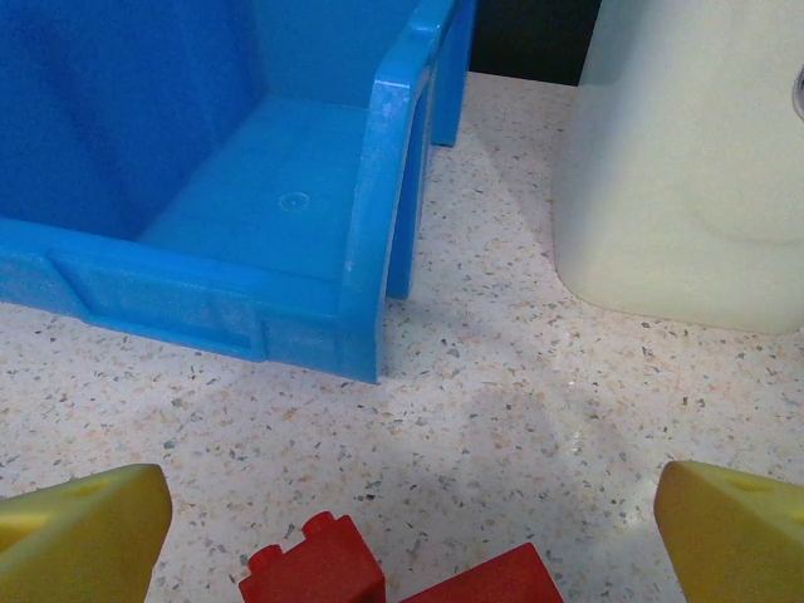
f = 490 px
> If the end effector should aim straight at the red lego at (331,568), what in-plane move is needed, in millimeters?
20 millimetres left and 43 millimetres down in the end effector's frame.
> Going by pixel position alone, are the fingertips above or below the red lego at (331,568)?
In the image, the fingertips are above the red lego at (331,568).
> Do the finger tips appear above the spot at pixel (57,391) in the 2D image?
No.
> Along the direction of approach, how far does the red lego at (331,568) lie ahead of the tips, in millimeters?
Approximately 14 millimetres.
